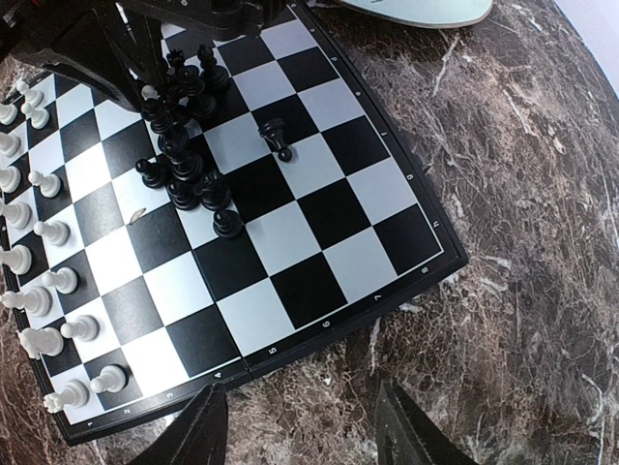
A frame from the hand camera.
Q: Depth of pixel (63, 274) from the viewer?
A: Measured from the camera, pixel (63, 274) is 160 mm away.
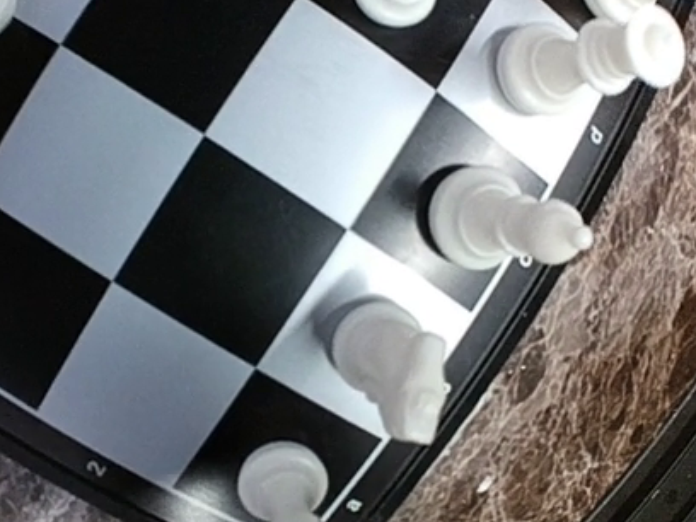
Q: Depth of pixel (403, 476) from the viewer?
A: Measured from the camera, pixel (403, 476) is 120 mm away.
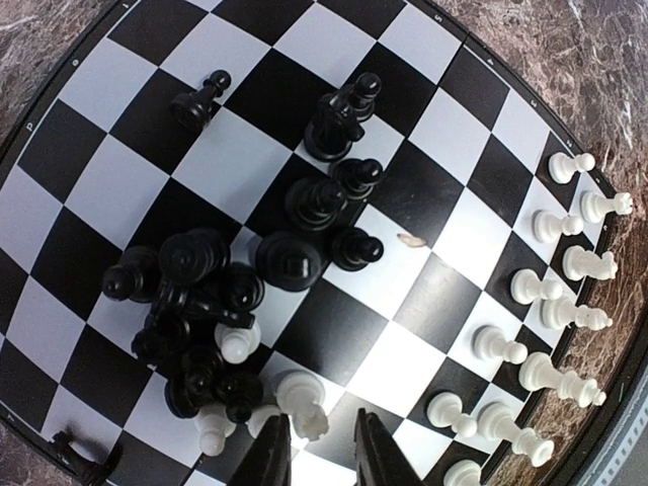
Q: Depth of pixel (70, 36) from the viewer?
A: Measured from the camera, pixel (70, 36) is 118 mm away.
